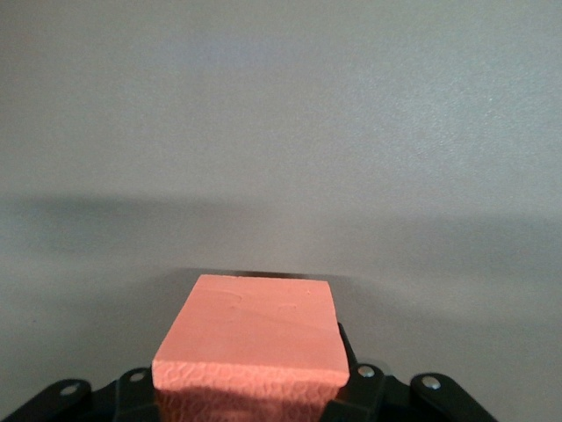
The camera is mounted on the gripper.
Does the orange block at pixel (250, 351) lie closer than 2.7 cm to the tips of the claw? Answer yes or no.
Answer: No
